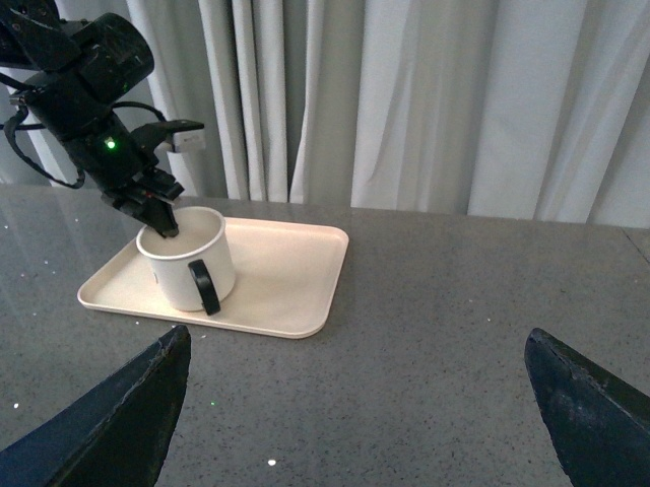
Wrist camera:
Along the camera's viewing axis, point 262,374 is 392 mm out.
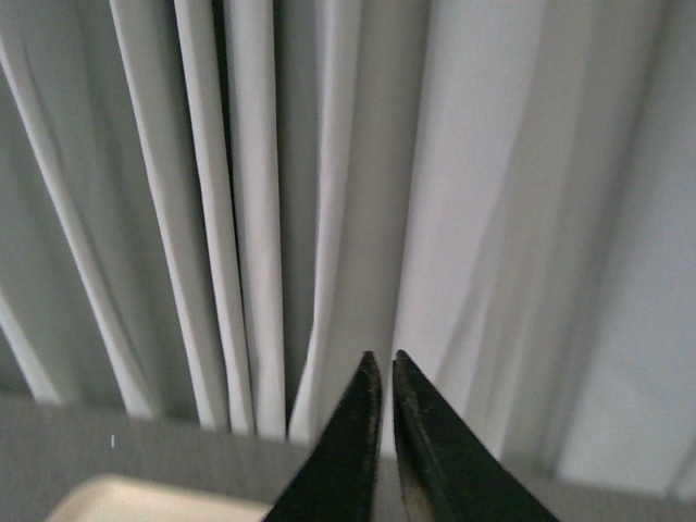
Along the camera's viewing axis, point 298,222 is 367 mm out.
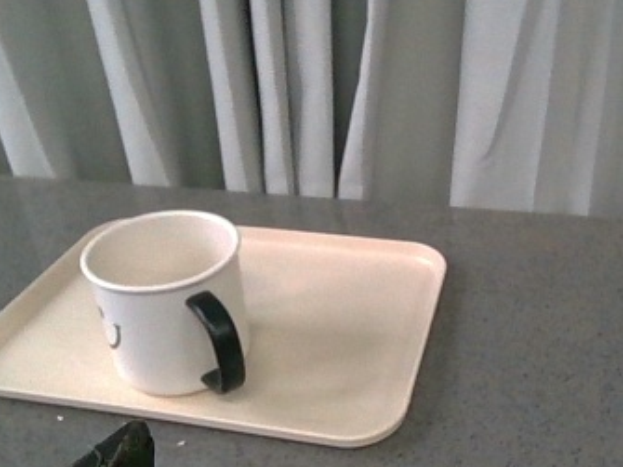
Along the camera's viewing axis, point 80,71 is 753 mm out.
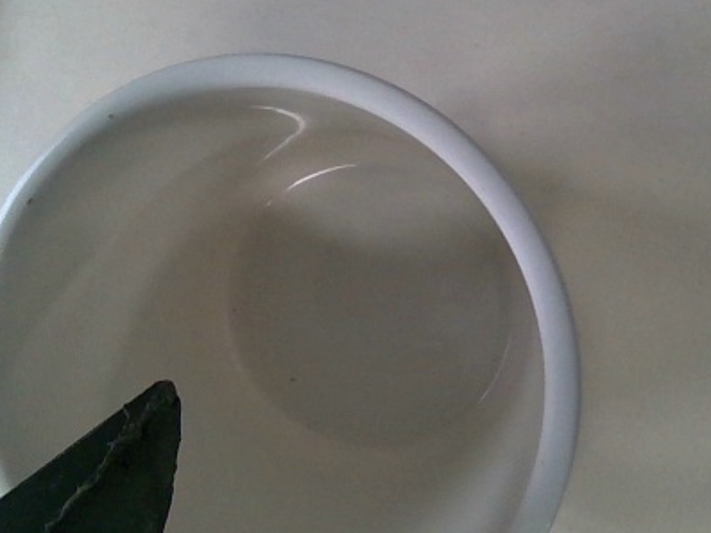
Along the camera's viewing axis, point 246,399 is 182 mm out.
